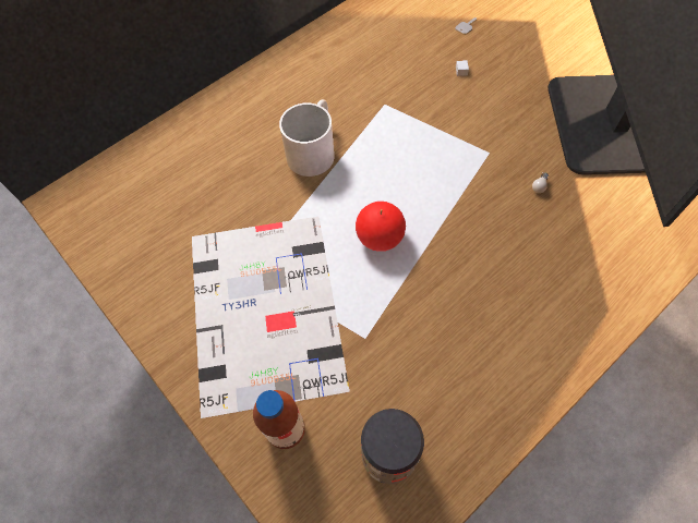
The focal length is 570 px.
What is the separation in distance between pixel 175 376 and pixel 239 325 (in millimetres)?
116

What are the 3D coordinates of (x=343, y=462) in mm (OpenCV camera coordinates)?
(-8, 268, 753)

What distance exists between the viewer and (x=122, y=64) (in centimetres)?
103.0

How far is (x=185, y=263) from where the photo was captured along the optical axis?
900 mm

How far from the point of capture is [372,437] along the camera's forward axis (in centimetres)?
66.0

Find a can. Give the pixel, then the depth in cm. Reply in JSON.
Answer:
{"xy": [392, 446], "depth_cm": 65.5}

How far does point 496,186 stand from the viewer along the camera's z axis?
0.951 meters

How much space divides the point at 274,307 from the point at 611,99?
685 mm

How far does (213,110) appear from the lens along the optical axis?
3.438 ft

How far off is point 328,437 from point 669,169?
0.604m

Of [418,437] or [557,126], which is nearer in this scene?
[418,437]

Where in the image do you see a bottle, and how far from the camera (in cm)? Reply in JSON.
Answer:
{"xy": [278, 418], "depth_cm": 65.9}

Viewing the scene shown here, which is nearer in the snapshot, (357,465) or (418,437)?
(418,437)

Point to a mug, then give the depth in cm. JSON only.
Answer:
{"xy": [308, 129], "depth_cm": 98.6}

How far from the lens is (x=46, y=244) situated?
6.464 ft

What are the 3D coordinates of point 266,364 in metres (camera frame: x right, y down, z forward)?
(-0.119, 0.149, 0.818)

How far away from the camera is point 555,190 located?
3.100ft

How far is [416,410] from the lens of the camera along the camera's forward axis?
0.782 metres

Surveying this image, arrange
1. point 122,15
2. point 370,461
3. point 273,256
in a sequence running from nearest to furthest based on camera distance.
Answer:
point 370,461
point 273,256
point 122,15

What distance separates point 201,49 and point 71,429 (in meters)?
1.191
